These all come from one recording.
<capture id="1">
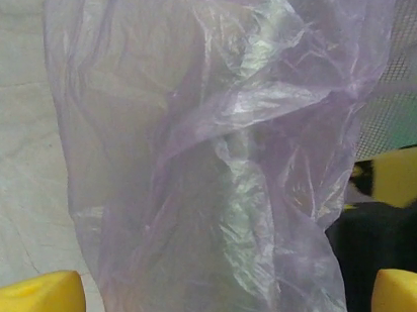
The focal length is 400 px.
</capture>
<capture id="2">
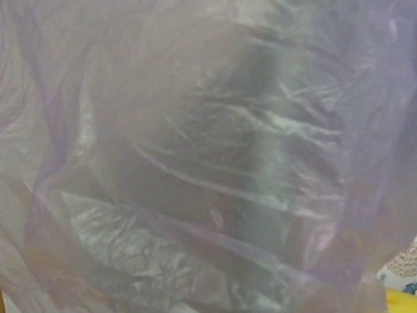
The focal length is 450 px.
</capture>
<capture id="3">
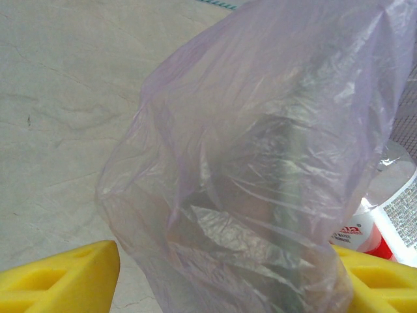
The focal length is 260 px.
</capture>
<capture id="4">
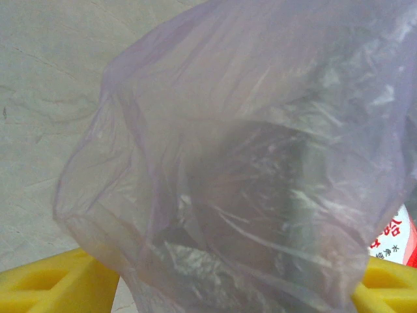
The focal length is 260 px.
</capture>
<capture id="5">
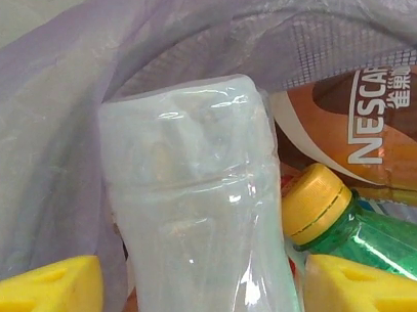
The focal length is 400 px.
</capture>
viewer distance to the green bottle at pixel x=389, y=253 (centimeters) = 14.3
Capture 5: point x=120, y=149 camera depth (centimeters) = 10.9
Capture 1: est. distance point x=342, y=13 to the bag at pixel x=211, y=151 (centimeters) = 4.2
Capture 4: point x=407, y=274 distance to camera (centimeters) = 6.5
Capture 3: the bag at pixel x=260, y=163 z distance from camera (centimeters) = 6.4
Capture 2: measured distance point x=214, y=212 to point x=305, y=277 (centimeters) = 1.5
